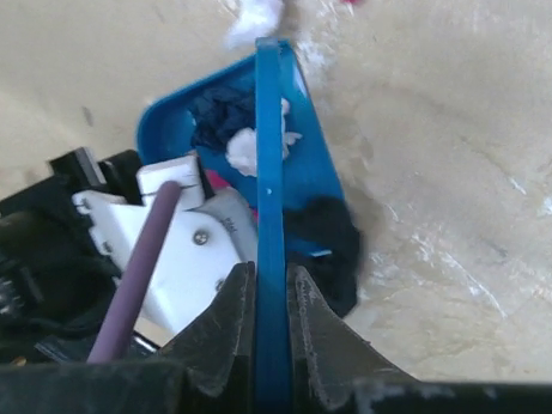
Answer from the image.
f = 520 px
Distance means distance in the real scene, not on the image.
Going straight from pixel [207, 189] to pixel [353, 128] covers 5.4 in.
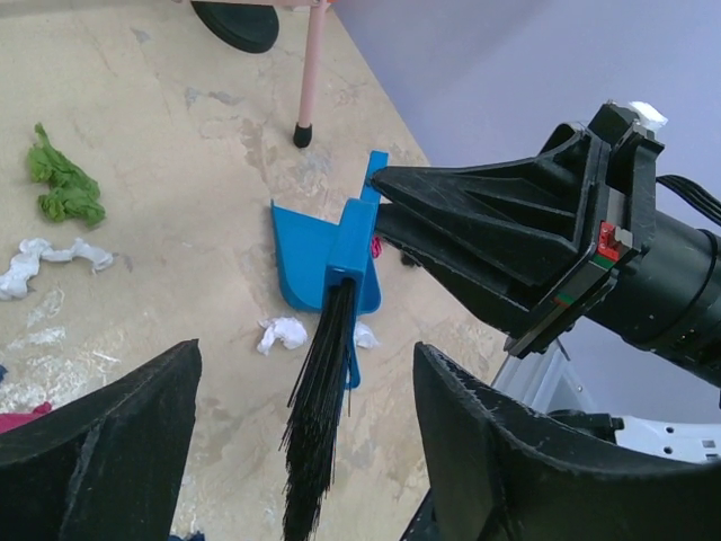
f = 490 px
Going straight from pixel [483, 152] to pixel [274, 397] covers 18.1 in.
